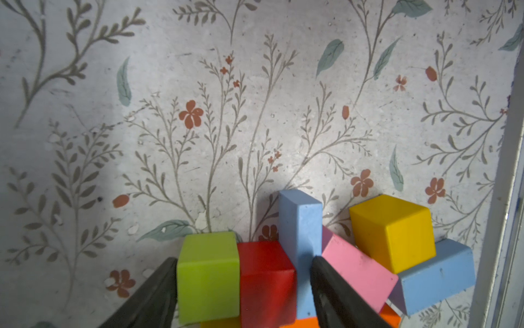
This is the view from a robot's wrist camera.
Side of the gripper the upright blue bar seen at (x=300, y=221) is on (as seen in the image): right
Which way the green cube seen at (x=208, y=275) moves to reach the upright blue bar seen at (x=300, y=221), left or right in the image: right.
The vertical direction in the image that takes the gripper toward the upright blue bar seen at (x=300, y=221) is up.
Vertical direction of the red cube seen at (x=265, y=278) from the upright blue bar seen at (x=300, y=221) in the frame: down
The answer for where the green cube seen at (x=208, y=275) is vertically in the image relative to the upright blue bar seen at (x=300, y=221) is down.
